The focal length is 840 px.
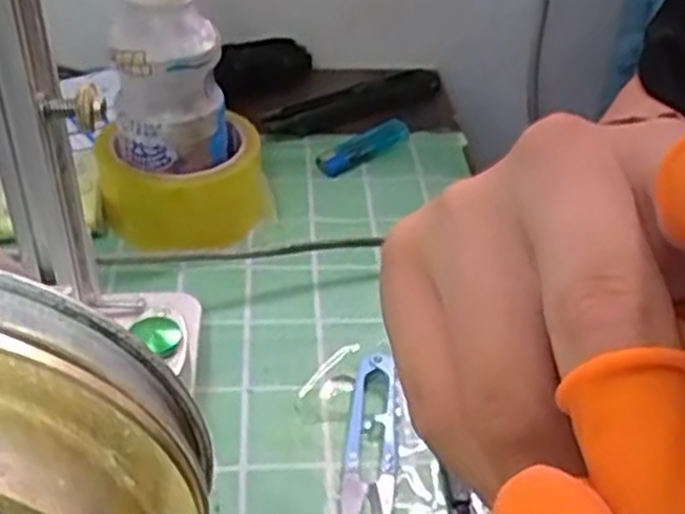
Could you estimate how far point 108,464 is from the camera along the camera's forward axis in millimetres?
174

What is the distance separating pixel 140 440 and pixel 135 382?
1.4cm

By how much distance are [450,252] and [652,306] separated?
0.05 m

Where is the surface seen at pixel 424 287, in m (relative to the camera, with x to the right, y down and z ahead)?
(0.018, 0.007, 0.181)

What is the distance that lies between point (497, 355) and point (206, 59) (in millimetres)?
345

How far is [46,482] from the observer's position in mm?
156

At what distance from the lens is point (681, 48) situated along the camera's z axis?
1.172ft

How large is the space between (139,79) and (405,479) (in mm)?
251

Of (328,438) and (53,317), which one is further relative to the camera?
(328,438)

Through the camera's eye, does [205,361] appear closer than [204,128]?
Yes

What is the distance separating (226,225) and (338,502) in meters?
0.20

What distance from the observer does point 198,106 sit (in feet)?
1.56

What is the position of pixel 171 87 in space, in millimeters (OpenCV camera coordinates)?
(-93, -92, 458)

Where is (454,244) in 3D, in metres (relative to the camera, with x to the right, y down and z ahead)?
(0.024, -0.003, 0.179)

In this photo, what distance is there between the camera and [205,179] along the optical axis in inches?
19.07

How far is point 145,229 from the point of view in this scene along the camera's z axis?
0.50 m

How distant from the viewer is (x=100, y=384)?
163 millimetres

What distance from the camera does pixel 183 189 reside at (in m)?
0.48

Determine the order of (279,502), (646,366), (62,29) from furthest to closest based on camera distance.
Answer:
(62,29)
(279,502)
(646,366)

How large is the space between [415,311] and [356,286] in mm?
300

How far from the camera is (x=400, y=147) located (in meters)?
0.61

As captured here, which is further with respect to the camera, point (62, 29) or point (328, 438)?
point (62, 29)

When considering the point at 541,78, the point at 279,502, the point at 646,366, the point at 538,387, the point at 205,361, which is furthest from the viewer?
the point at 541,78
